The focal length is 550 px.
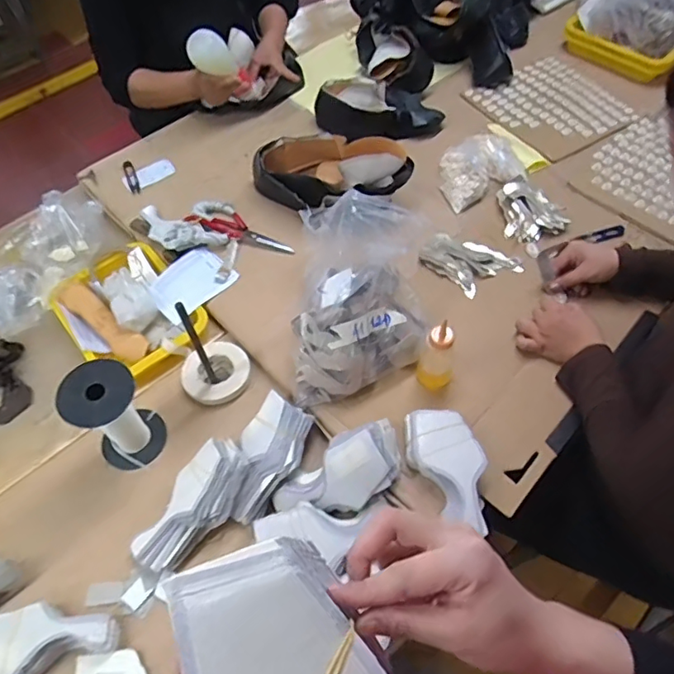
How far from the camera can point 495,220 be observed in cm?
104.4

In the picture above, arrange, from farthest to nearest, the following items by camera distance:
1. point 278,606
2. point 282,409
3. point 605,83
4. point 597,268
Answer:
point 605,83
point 597,268
point 282,409
point 278,606

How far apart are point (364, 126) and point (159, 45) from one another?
19.83 inches

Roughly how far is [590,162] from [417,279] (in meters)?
0.504

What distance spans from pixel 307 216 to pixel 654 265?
0.561m

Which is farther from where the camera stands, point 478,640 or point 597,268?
point 597,268

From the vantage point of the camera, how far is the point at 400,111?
117.1 centimetres

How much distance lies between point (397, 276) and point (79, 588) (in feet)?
2.066

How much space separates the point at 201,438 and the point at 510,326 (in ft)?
1.720

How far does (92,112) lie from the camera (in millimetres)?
2254

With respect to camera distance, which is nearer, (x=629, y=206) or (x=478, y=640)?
(x=478, y=640)

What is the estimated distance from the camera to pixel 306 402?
84.3cm

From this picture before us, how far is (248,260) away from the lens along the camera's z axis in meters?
0.995

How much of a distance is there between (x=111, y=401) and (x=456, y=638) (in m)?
0.572

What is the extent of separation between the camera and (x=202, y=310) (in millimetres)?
948

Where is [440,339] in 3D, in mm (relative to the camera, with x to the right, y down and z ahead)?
(144, 3, 769)

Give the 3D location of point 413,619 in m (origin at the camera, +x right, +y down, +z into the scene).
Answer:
(0.040, 0.150, 0.294)

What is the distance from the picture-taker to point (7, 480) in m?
0.821

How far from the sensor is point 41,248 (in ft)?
3.186

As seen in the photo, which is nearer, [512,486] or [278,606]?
[278,606]

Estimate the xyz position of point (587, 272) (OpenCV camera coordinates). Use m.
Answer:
(0.410, -0.105, 0.905)

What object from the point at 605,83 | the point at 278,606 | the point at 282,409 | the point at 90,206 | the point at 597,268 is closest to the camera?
the point at 278,606

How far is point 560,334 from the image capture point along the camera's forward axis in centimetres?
86.2
